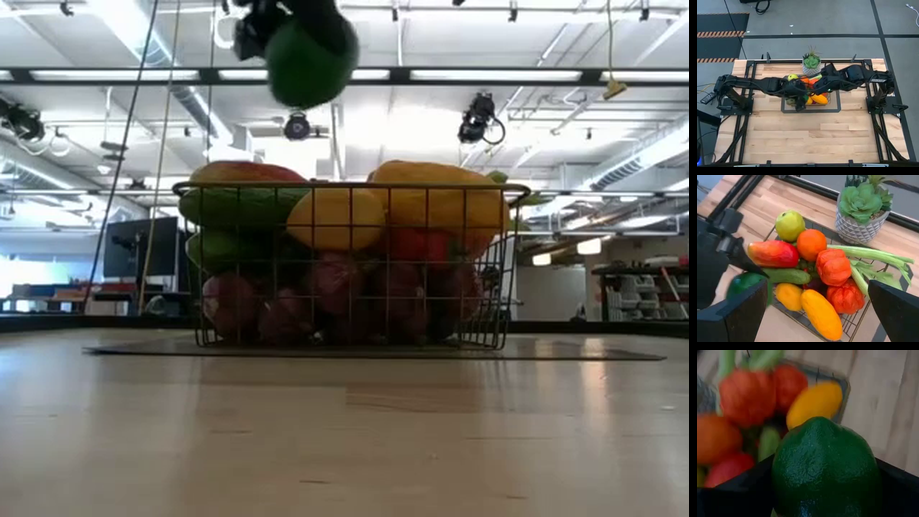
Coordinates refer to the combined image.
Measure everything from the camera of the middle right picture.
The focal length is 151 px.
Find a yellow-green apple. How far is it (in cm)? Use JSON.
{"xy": [789, 224], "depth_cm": 34.1}
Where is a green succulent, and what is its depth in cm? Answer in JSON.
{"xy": [863, 209], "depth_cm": 34.0}
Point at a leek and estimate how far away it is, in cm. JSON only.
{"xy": [877, 255], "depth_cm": 30.3}
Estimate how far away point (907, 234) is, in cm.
45.3
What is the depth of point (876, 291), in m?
0.097
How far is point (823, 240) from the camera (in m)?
0.328
